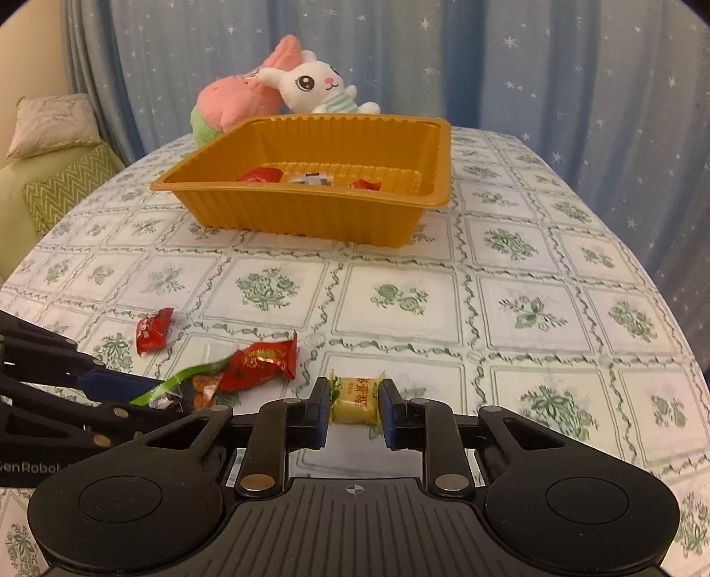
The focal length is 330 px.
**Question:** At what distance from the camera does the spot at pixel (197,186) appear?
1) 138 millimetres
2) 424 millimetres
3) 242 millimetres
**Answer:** 3) 242 millimetres

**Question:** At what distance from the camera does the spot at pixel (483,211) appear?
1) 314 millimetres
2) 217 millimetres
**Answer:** 1) 314 millimetres

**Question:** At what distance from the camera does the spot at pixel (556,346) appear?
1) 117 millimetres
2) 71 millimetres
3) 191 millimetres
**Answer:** 3) 191 millimetres

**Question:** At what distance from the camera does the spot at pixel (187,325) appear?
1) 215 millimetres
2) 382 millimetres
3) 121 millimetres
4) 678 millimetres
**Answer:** 1) 215 millimetres

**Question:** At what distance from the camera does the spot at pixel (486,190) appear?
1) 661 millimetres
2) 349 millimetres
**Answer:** 2) 349 millimetres

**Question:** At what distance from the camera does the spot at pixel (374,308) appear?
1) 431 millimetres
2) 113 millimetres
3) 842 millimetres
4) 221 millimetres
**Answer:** 4) 221 millimetres

